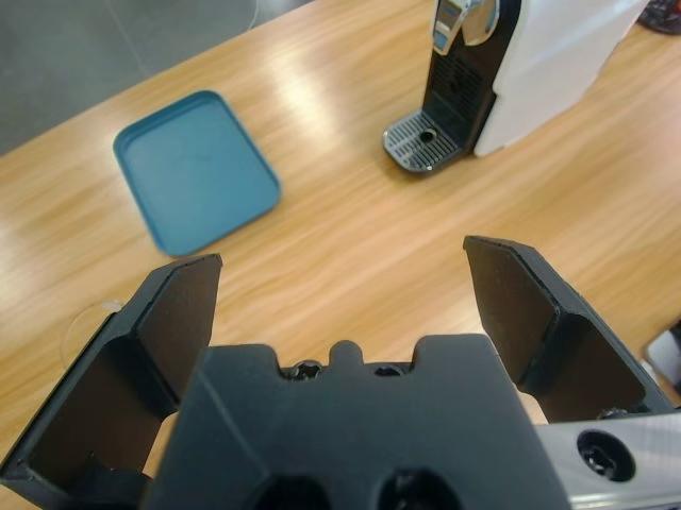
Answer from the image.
Prompt: How far apart are the spot at pixel [530, 337] and the spot at pixel [552, 167] in real space, point to point? Measure in centimeters.
Response: 40.3

Prompt: is the spot at pixel [552, 167] closer than 20 centimetres to the camera
Response: No.

Prompt: How far does the spot at pixel [137, 102] lie from the point of view of this shot? Measure in centimeters.
Response: 48.1

Prompt: Is the spot at pixel [460, 173] less than 18 centimetres away from where the picture was taken?
Response: No.

Prompt: What distance separates the spot at pixel [137, 102] from the spot at pixel [559, 194]? Measure in centimeters.
Response: 61.0

Prompt: The spot at pixel [509, 159] closer than 20 centimetres to the lens?
Response: No.

Prompt: What distance is the spot at pixel [612, 108] from the camera at? Measure in centimeters.
Response: 41.9

Prompt: Say which is more distant from the camera: the spot at pixel [559, 194] or the spot at pixel [530, 337].
Response: spot at pixel [559, 194]

